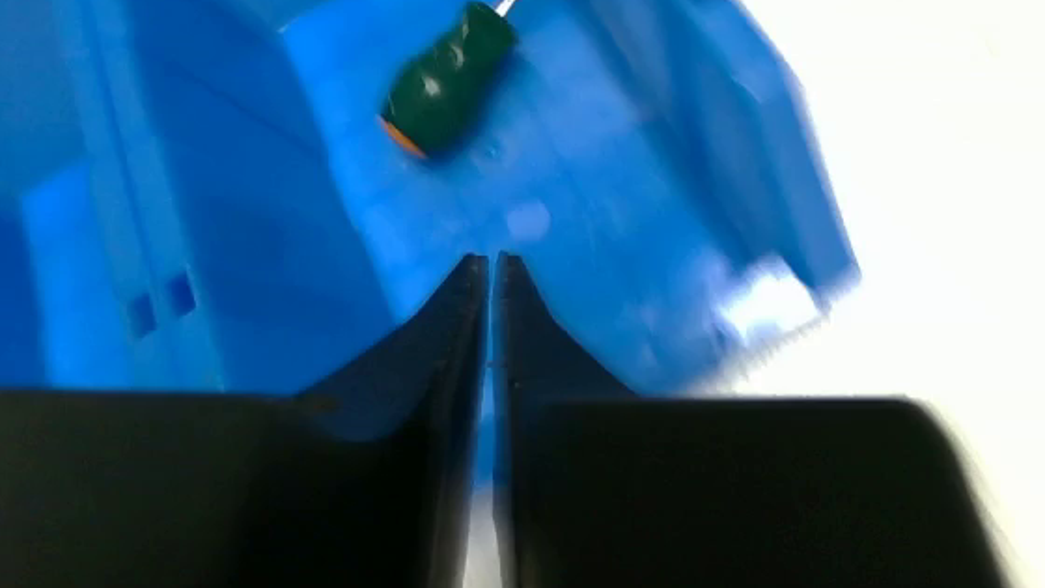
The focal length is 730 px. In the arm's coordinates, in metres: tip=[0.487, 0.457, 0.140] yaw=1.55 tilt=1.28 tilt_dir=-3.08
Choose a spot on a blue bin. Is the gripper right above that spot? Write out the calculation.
Blue bin: pixel (176, 204)
Where the gripper would land: (588, 356)
Error right in the picture ≈ -0.085 m
Error up in the picture ≈ 0.023 m
Picture right, in the arm's axes = (cos(yaw), sin(yaw)) = (cos(1.55), sin(1.55)) = (0.021, 1.000)
Picture up, in the arm's axes = (-sin(yaw), cos(yaw)) = (-1.000, 0.021)
Move = error right × picture right + error up × picture up = -0.085 × (0.021, 1.000) + 0.023 × (-1.000, 0.021) = (-0.025, -0.085) m
Goal = tip + move = (0.487, 0.457) + (-0.025, -0.085) = (0.462, 0.372) m
Distance to move = √((-0.025)² + (-0.085)²) = 0.089 m
Lined up (within 0.02 m)? 0.089 ≥ 0.02, so no
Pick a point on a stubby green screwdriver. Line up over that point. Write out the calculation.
Stubby green screwdriver: pixel (441, 88)
Where the gripper would land: (588, 356)
Error right in the picture ≈ -0.045 m
Error up in the picture ≈ 0.089 m
Picture right, in the arm's axes = (cos(yaw), sin(yaw)) = (cos(1.55), sin(1.55)) = (0.021, 1.000)
Picture up, in the arm's axes = (-sin(yaw), cos(yaw)) = (-1.000, 0.021)
Move = error right × picture right + error up × picture up = -0.045 × (0.021, 1.000) + 0.089 × (-1.000, 0.021) = (-0.090, -0.043) m
Goal = tip + move = (0.487, 0.457) + (-0.090, -0.043) = (0.397, 0.414) m
Distance to move = √((-0.090)² + (-0.043)²) = 0.100 m
Lined up to begin with (within 0.02 m)? 0.100 ≥ 0.02, so no
